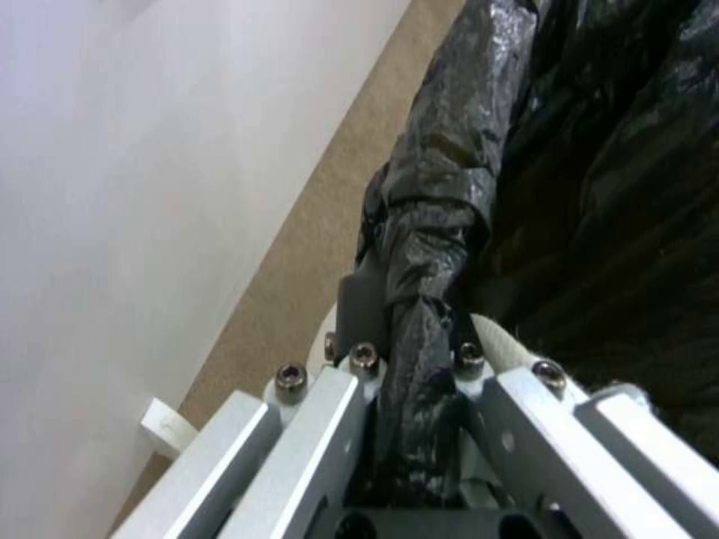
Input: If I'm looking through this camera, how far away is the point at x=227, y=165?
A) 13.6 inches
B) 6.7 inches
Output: A
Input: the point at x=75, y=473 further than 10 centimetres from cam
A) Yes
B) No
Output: A
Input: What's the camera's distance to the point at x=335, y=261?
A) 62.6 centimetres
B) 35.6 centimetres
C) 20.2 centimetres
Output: A
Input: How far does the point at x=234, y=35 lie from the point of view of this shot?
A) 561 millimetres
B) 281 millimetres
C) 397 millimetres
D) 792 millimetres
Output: B
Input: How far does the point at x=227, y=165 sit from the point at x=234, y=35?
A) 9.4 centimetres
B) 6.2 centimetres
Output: A
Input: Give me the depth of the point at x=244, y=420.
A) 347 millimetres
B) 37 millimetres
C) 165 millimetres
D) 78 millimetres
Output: D
